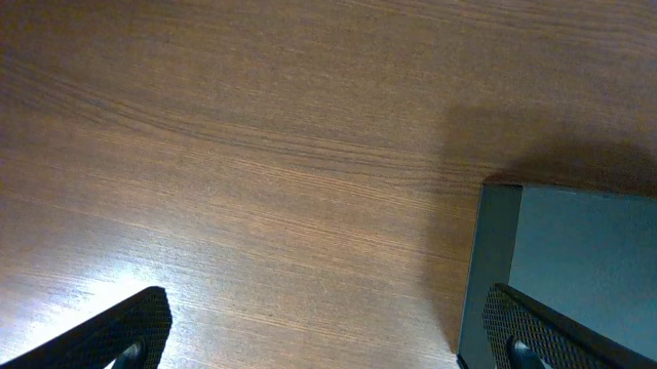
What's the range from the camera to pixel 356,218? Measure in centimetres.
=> Its depth is about 34.5 centimetres.
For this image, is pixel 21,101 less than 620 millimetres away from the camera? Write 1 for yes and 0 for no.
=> 1
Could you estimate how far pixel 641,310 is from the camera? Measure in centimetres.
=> Close to 24.7 centimetres.
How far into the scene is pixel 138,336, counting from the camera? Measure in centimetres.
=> About 8.0 centimetres from the camera.
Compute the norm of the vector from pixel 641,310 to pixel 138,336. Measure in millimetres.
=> I get 330 millimetres.
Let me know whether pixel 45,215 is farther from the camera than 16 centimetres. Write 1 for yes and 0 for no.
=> 1
